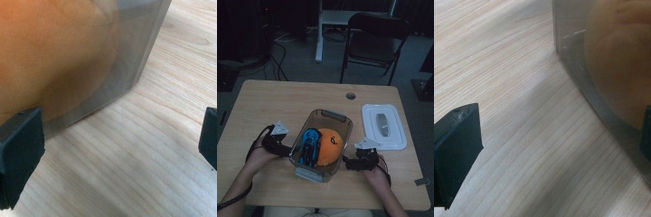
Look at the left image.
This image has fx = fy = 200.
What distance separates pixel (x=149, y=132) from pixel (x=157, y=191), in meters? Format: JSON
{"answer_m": 0.040}

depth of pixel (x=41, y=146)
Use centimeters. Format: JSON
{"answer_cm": 9.1}

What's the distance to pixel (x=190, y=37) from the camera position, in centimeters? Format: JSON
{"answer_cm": 20.5}

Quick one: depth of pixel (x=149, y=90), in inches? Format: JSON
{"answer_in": 6.5}

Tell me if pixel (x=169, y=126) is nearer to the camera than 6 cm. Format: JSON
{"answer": false}

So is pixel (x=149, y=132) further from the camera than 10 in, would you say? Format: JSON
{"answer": false}

